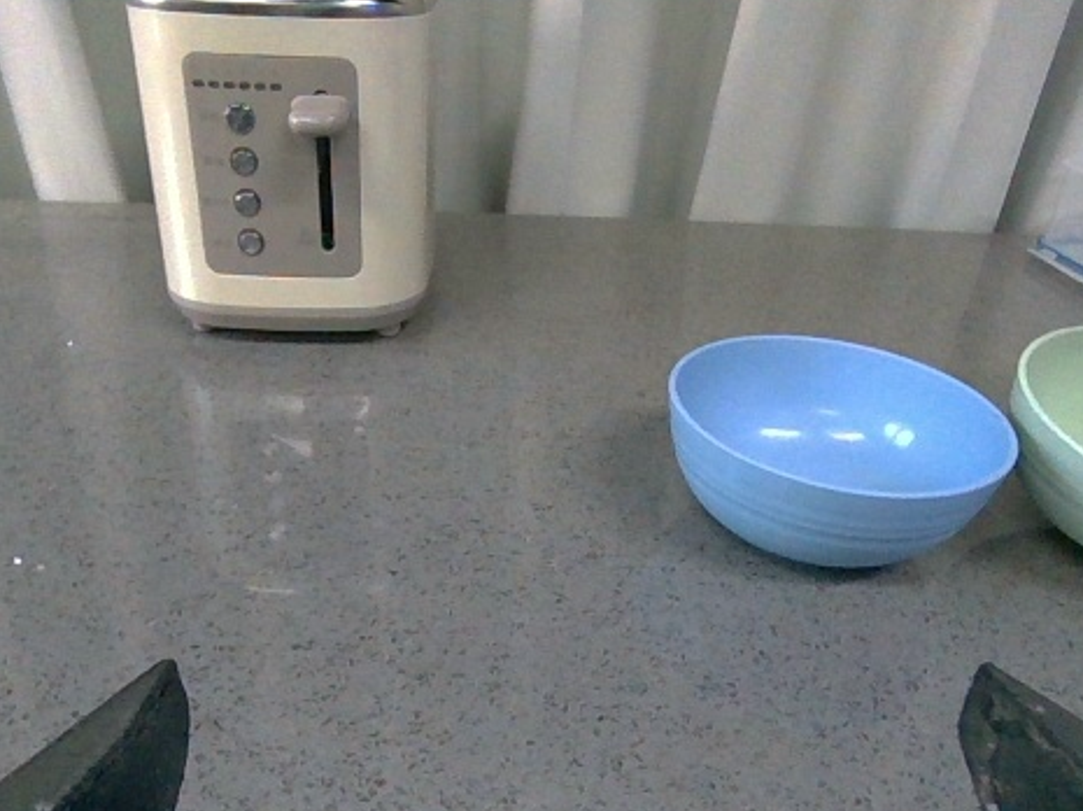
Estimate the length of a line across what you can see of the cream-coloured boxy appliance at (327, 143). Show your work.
True size ≈ 14.6 cm
Edge pixels: (148, 142), (430, 144)
Size in pixels = √((430 - 148)² + (144 - 142)²) = 282 px
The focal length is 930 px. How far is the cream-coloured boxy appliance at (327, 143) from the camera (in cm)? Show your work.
Depth = focal length × true size / size in pixels = 930 × 14.6 / 282 = 48.1 cm
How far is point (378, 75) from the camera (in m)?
0.456
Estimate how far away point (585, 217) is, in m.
0.779
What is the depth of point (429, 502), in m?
0.402
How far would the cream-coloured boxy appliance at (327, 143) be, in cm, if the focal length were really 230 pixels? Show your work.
Depth = focal length × true size / size in pixels = 230 × 14.6 / 282 = 11.9 cm
